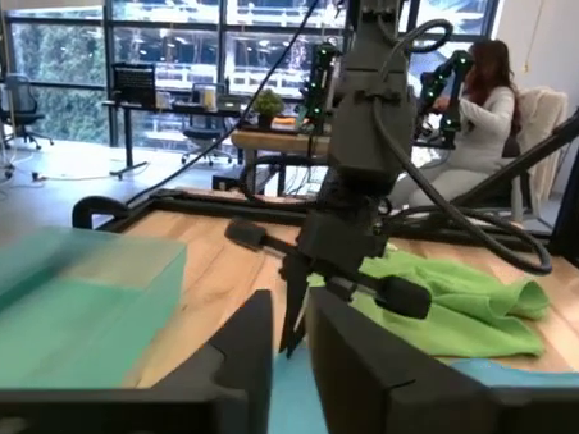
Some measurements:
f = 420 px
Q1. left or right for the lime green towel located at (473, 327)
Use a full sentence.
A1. In this image, the lime green towel located at (473, 327) sits on the gripper's right.

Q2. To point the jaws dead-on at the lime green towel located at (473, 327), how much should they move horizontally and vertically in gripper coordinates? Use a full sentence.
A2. To center the lime green towel located at (473, 327) on the tool axis, the gripper moves 22.1 centimeters to the right and 18.0 centimeters down.

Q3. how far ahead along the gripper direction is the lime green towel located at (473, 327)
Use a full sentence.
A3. Along where the gripper points, the separation between its tips and the lime green towel located at (473, 327) is 27.1 centimeters.

